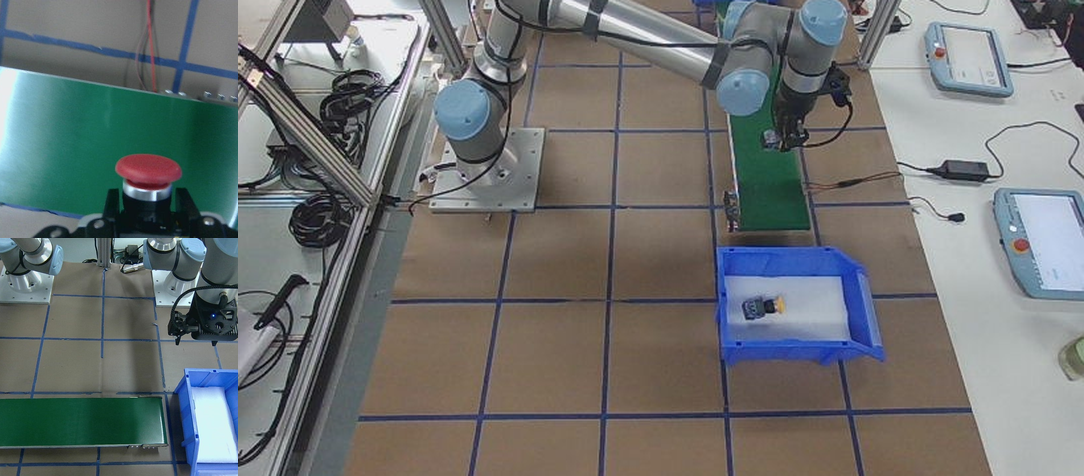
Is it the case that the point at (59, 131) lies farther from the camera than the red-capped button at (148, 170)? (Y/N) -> Y
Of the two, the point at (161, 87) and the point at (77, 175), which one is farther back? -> The point at (161, 87)
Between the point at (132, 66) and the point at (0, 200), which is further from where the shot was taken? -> The point at (132, 66)
